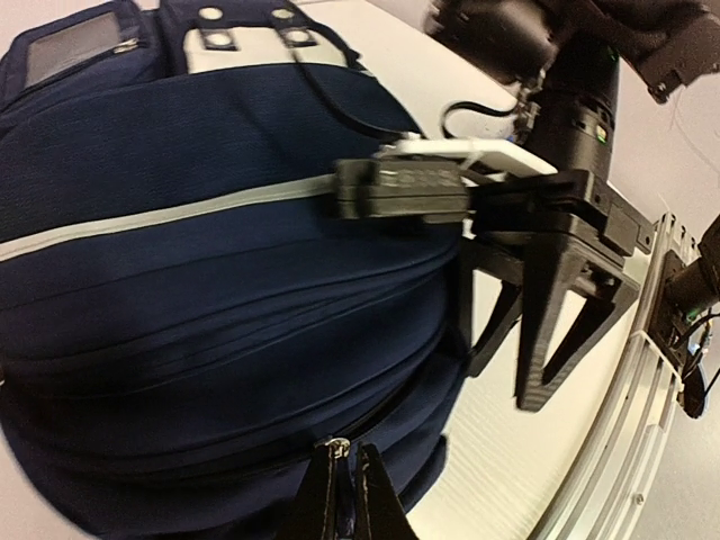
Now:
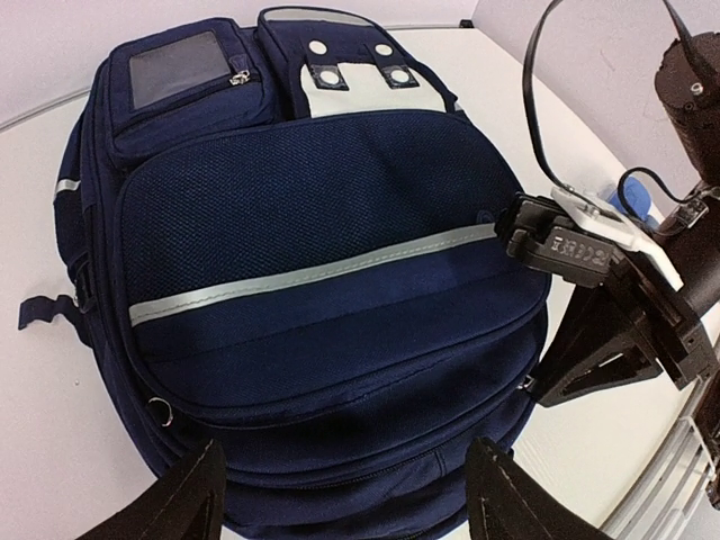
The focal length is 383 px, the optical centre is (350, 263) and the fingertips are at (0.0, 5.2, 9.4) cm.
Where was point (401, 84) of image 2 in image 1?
[298, 44]
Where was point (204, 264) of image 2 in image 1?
[49, 212]
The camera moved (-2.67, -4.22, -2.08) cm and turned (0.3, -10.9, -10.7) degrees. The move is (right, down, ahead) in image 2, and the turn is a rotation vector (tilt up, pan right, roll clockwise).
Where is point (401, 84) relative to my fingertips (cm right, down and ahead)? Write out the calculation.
Match in image 1: (298, 44)
Lens distortion: too large to triangulate
Estimated depth ≈ 26.5 cm
Right of the camera ≈ 3.8 cm
Down from the camera ≈ -13.4 cm
From the fingertips = (right, down, depth) − fingertips = (3.8, -13.4, 26.5) − (0.0, 5.2, 9.4) = (3.8, -18.6, 17.1) cm
Between the fingers? no
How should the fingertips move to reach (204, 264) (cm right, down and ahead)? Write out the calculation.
Match in image 1: (49, 212)
Lens distortion: too large to triangulate
Estimated depth ≈ 16.1 cm
Right of the camera ≈ -6.4 cm
Down from the camera ≈ 0.1 cm
From the fingertips = (right, down, depth) − fingertips = (-6.4, 0.1, 16.1) − (0.0, 5.2, 9.4) = (-6.4, -5.1, 6.7) cm
Between the fingers? no
